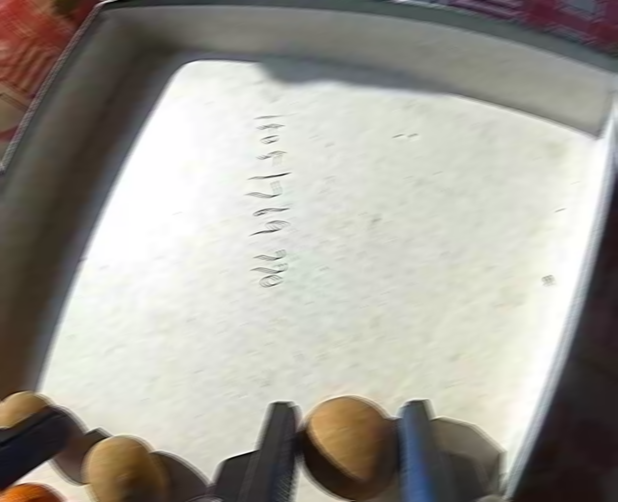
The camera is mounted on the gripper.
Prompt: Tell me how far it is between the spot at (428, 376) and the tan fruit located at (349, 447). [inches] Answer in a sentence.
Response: The distance is about 1.3 inches.

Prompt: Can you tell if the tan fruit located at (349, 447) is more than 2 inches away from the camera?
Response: yep

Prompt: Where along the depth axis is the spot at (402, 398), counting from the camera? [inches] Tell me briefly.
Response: About 5.1 inches from the camera.

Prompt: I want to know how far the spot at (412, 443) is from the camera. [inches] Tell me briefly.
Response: 3.9 inches from the camera.

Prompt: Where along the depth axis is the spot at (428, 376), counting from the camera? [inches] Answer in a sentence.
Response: It's roughly 5.1 inches from the lens.

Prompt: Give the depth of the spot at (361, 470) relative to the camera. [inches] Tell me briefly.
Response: 4.1 inches, roughly.

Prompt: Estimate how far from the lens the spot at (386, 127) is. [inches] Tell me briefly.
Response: 6.1 inches or so.

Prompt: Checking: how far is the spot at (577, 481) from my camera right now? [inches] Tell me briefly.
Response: 4.2 inches, roughly.

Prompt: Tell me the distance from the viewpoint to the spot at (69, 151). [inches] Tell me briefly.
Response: Close to 7.8 inches.

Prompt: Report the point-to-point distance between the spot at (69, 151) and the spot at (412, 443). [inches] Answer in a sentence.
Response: That's roughly 7.4 inches.

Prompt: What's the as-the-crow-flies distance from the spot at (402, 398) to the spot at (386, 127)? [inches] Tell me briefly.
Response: 3.4 inches

